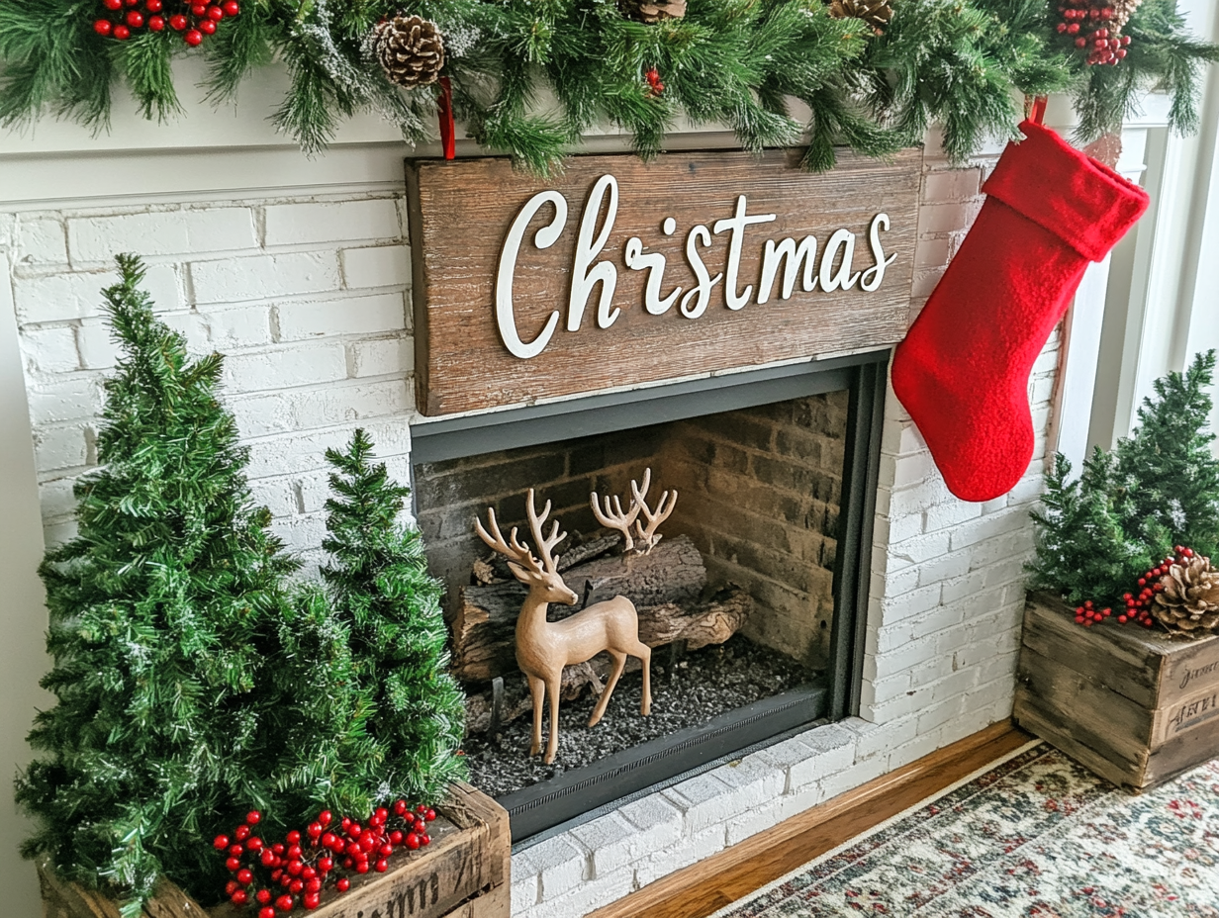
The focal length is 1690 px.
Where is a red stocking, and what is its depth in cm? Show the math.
Pixel: (1006, 308)
Edges: (944, 479), (1072, 150)
Size in the image = √((1072 - 944)² + (479 - 150)²) = 353 px
Physical size ≈ 49.0 cm
Distance from the camera = focal length × physical size / size in the image = 1690 × 49.0 / 353 = 234.6 cm
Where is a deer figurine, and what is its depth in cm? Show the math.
Pixel: (567, 632)
Edges: (530, 488), (599, 719)
Size in the image = √((599 - 530)² + (719 - 488)²) = 241 px
Physical size ≈ 33.2 cm
Distance from the camera = focal length × physical size / size in the image = 1690 × 33.2 / 241 = 232.8 cm
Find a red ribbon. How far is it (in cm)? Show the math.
Pixel: (446, 119)
Edges: (444, 77), (450, 158)
Size in the image = √((450 - 444)² + (158 - 77)²) = 81 px
Physical size ≈ 9.1 cm
Distance from the camera = focal length × physical size / size in the image = 1690 × 9.1 / 81 = 189.9 cm
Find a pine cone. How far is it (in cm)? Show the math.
Pixel: (410, 50)
Edges: (382, 22), (437, 78)
Size in the image = √((437 - 382)² + (78 - 22)²) = 78 px
Physical size ≈ 8.2 cm
Distance from the camera = focal length × physical size / size in the image = 1690 × 8.2 / 78 = 177.7 cm
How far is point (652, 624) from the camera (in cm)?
251.8
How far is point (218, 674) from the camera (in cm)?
173.8
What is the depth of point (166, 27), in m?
1.676
